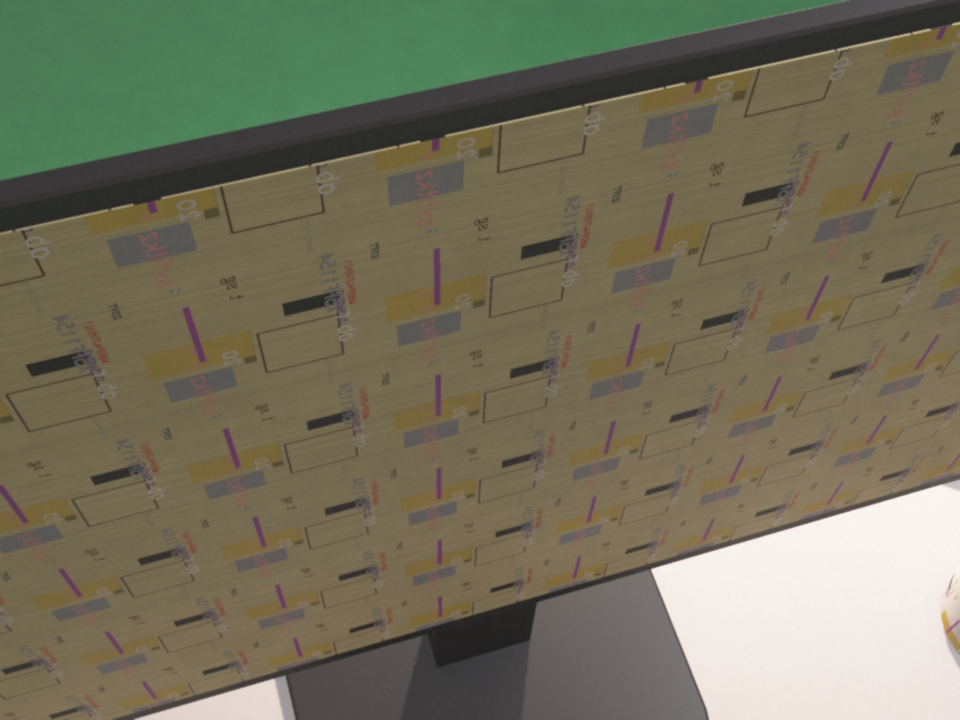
Question: Order the spot at <198, 692> and the spot at <442, 79> by distance to the camera: which is closest? Answer in a sentence.
Answer: The spot at <198, 692> is closest.

Question: From the camera, how far is the spot at <562, 542>? Measure in inches. Tell me briefly.
Answer: Approximately 21.8 inches.

Question: What's the distance from my viewpoint to the spot at <81, 175>? Measure in inches. Tell me briefly.
Answer: 10.8 inches or so.

Question: I want the one farther from the camera, the spot at <564, 689> or the spot at <909, 302>. Answer in a sentence.
Answer: That's the spot at <564, 689>.

